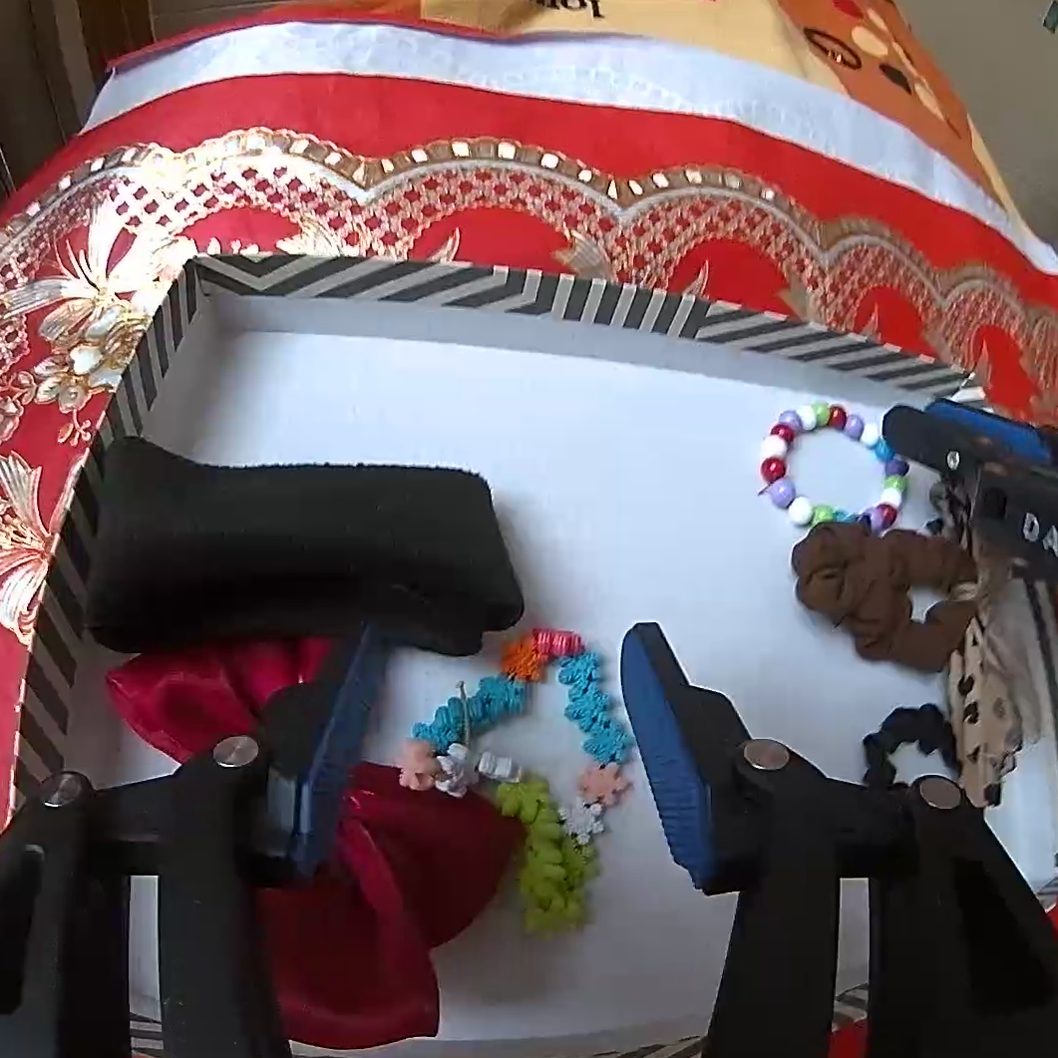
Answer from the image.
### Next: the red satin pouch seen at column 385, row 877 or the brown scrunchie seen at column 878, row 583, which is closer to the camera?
the red satin pouch

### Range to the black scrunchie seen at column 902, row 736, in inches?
approx. 6.2 in

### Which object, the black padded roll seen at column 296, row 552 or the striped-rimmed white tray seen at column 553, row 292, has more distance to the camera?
the striped-rimmed white tray

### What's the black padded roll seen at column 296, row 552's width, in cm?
approx. 4.2 cm

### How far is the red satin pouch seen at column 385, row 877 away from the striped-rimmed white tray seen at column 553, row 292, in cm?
approx. 17.8 cm

